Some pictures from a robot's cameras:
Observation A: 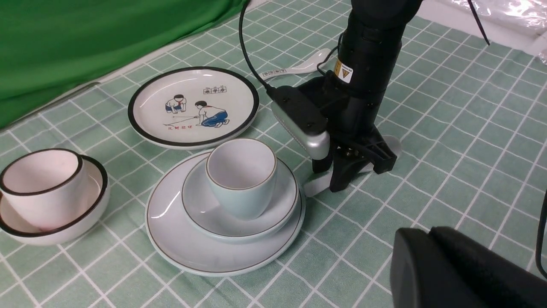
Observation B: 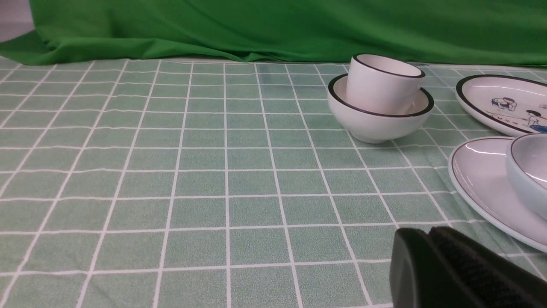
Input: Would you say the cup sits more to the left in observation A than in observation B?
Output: yes
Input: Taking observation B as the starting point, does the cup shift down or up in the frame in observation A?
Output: down
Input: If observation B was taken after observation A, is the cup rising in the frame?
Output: yes
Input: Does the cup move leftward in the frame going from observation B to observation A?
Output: yes
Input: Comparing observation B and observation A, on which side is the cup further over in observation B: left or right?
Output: right
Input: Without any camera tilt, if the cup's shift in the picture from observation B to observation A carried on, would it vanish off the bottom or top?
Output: bottom
